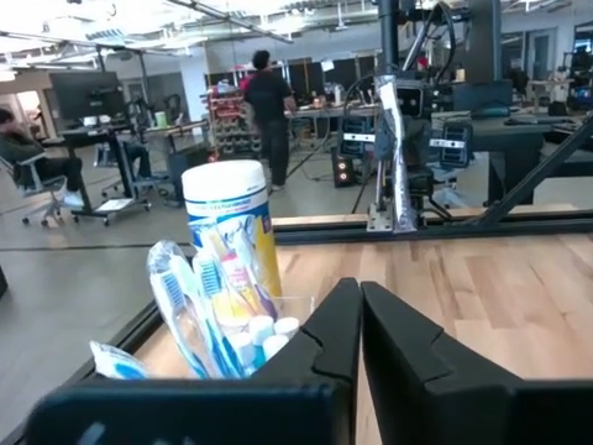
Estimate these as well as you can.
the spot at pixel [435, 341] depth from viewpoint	6.8 cm
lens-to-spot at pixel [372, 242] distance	75.3 cm
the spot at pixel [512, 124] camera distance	106.7 cm
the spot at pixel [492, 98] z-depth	117.4 cm
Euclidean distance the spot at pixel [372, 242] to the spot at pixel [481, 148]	50.4 cm
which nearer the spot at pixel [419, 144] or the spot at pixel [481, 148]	the spot at pixel [419, 144]
